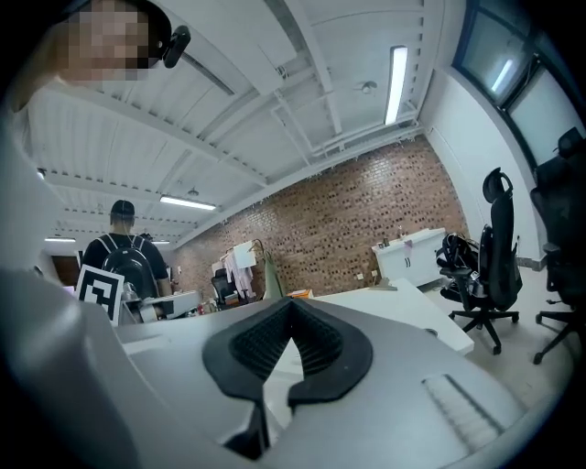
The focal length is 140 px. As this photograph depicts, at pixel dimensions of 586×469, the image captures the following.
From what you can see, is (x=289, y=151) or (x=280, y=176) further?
(x=280, y=176)

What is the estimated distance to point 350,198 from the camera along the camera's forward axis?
2.270m

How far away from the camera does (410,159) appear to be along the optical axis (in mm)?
1827

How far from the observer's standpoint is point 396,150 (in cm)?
192.9

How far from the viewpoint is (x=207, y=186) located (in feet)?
8.546

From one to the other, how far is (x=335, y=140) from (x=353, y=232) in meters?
1.538

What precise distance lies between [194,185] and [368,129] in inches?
133.65

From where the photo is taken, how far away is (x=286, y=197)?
2.787 m

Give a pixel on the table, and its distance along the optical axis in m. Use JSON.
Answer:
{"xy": [403, 308], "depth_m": 0.389}

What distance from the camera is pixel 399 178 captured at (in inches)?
75.59

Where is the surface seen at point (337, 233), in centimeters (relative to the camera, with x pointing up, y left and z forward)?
(-6.3, -77.0, 233.2)

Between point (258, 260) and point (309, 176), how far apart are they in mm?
2081

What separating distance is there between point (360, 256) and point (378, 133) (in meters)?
2.291

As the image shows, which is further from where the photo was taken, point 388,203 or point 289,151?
point 289,151

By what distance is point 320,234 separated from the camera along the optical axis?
2449mm

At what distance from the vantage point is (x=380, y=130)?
6.434 feet

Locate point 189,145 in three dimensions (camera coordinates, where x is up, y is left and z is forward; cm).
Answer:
(109.5, 133.9, 137.6)

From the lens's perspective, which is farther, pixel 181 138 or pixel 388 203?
pixel 388 203
